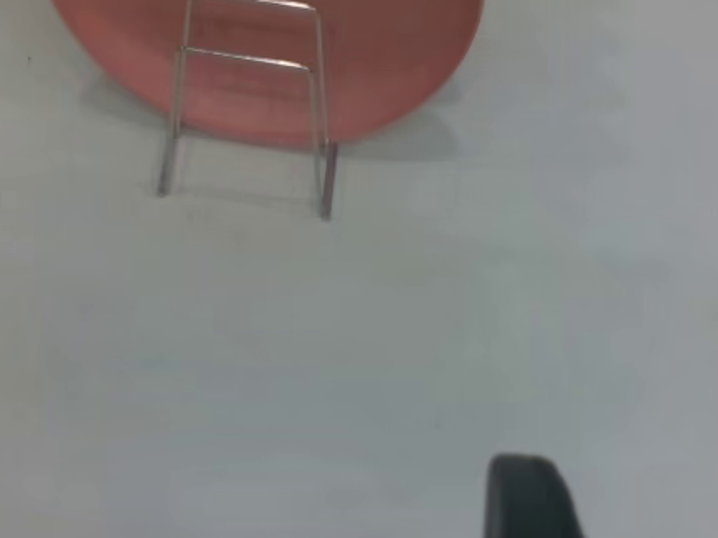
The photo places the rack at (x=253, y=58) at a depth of 53 centimetres.
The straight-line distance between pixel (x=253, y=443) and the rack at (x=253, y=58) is 21 centimetres.
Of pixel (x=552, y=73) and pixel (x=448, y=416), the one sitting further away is pixel (x=552, y=73).
